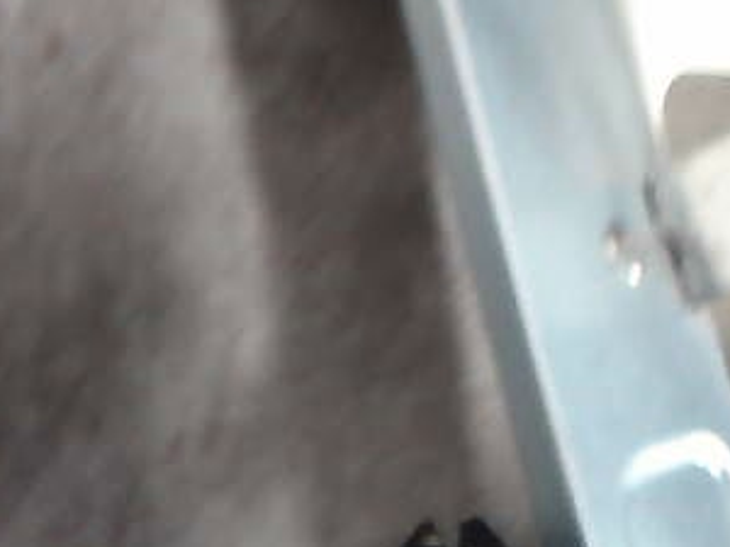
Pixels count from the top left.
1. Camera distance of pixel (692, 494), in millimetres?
approx. 129 millimetres
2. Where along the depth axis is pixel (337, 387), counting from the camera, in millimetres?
approx. 152 millimetres
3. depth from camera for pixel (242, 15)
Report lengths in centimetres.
approx. 15.1 centimetres
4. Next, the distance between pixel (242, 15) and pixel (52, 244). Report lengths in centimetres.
approx. 4.2 centimetres
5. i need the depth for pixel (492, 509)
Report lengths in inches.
approx. 6.5 inches
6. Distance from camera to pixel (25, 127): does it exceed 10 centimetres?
yes
